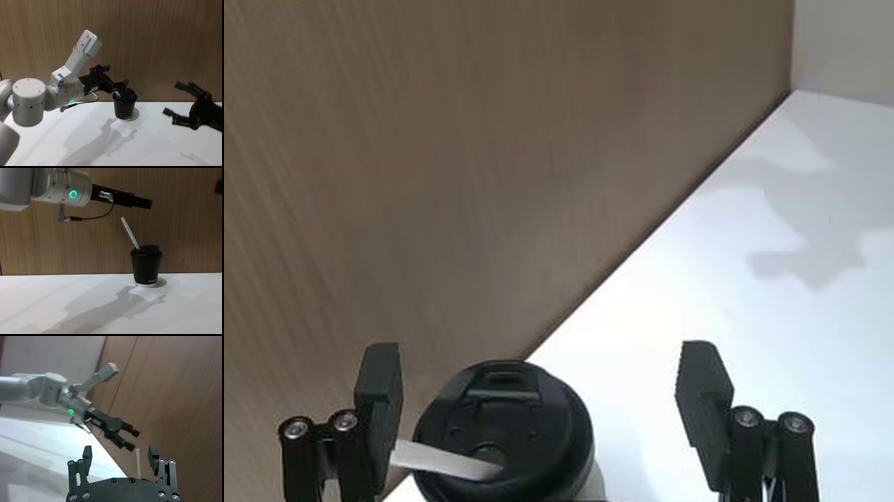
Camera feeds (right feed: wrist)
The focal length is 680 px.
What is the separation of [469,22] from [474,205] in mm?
109

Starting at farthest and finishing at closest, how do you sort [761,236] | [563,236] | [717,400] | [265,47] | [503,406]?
[761,236] > [563,236] > [503,406] > [265,47] > [717,400]

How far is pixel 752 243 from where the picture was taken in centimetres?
56.6

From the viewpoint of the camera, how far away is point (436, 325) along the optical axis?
0.42 metres

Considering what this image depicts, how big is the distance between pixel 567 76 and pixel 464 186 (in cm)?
10.9

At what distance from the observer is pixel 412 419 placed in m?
0.43

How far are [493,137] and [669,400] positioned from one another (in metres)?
0.21

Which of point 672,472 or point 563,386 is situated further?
point 672,472

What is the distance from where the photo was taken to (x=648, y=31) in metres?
0.50

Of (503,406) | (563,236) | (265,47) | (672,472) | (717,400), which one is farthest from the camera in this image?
(563,236)

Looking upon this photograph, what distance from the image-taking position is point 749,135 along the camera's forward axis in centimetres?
70.8

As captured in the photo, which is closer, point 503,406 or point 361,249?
point 503,406

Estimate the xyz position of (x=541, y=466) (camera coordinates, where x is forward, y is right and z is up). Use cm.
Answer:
(30.5, -0.8, -9.7)

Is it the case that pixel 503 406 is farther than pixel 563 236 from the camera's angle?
No

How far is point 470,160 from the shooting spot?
0.40 metres

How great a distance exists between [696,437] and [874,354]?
34.2 cm

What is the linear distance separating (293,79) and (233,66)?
2.8 cm

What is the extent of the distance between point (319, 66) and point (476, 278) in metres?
0.18

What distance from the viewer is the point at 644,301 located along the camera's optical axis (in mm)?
528

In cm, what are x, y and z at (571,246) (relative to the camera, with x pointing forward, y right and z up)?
(50.8, 0.9, 0.3)

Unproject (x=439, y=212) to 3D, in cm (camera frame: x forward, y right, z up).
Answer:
(38.9, -6.9, 2.2)

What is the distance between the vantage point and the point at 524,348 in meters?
0.50

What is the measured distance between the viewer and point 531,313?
49.4 cm
